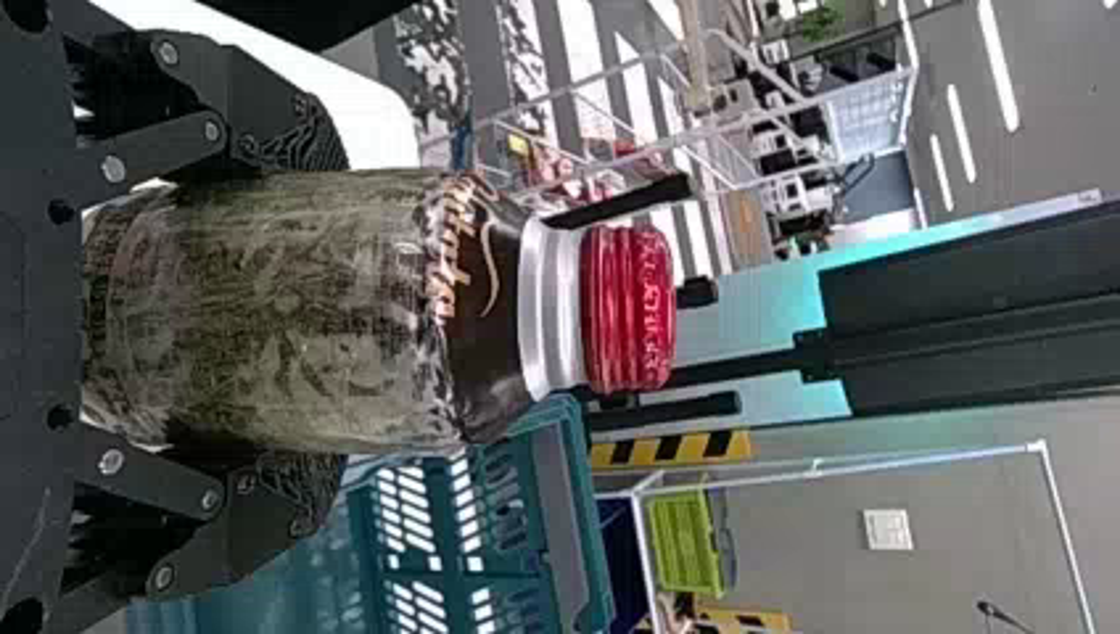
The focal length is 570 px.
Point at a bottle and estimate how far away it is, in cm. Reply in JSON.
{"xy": [347, 310], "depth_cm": 11.7}
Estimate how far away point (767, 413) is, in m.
2.011
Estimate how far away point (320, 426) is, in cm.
12.8
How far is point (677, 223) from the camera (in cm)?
460.8
